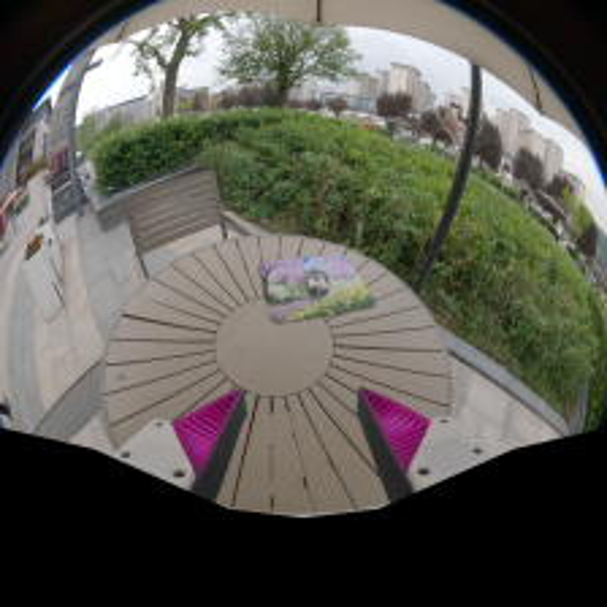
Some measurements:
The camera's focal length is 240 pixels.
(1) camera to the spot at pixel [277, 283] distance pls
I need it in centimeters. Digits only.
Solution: 60.9
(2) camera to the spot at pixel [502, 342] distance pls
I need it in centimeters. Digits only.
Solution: 140.2
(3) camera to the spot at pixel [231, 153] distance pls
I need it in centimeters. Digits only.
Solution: 217.8
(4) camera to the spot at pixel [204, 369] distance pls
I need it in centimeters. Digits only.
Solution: 42.9
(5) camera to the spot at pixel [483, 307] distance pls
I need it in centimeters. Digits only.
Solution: 146.1
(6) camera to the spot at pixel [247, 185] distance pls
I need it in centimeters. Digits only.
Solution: 225.4
